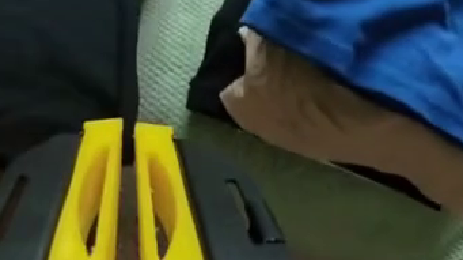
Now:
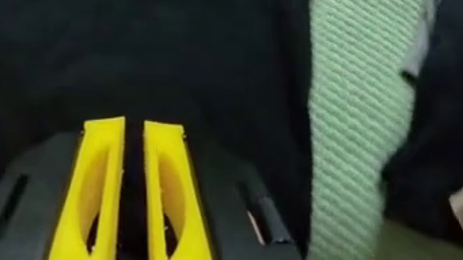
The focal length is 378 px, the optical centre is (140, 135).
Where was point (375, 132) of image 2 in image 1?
[185, 60]
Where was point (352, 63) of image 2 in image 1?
[178, 19]
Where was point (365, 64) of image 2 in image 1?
[187, 20]
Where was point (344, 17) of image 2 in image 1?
out of view
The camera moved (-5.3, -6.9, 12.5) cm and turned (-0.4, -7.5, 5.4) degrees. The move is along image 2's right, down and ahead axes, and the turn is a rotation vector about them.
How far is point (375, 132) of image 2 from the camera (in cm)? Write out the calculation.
Same point in image 1: (185, 60)
Lens distortion: too large to triangulate
Estimated depth ~ 18.0 cm
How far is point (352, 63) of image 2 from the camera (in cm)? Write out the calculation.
Same point in image 1: (178, 19)
Lens distortion: too large to triangulate
Estimated depth ~ 19.2 cm
